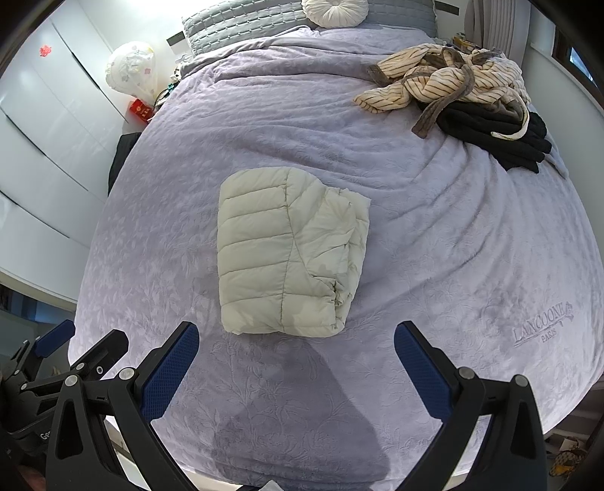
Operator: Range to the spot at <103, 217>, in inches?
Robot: approx. 24.5 inches
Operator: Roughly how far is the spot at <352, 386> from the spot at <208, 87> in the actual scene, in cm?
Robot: approx. 128.8 centimetres
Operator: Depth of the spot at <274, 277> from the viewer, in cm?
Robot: approx. 34.6 centimetres
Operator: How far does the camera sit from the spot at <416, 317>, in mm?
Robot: approx. 291 millimetres
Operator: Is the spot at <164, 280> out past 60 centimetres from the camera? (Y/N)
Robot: N
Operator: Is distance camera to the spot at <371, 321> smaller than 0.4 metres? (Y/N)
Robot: Y
